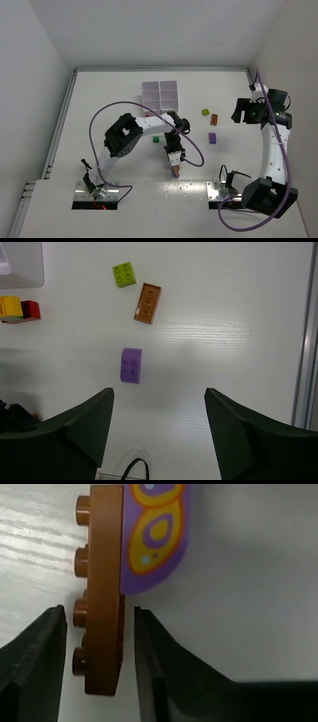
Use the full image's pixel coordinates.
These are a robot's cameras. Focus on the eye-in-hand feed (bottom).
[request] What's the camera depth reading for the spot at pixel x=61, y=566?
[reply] approximately 154mm
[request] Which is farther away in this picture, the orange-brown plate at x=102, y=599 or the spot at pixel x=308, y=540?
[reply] the spot at pixel x=308, y=540
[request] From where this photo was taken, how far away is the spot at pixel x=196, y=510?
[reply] approximately 150mm
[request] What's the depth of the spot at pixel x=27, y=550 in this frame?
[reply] approximately 153mm
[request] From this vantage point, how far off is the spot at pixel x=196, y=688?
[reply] approximately 83mm
